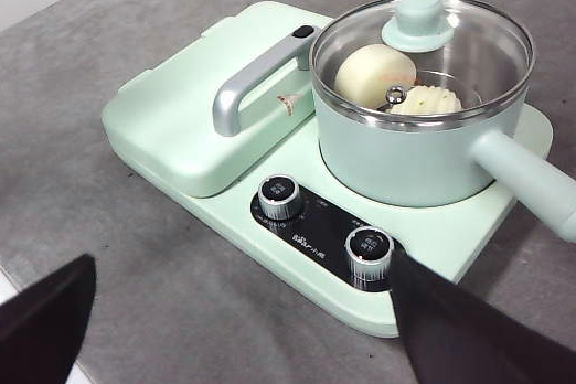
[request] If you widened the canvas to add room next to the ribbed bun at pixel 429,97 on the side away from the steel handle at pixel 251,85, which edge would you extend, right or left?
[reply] right
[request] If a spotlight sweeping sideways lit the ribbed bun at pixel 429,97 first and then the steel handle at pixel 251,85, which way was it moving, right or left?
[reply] left
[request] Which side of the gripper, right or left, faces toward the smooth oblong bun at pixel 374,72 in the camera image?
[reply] right
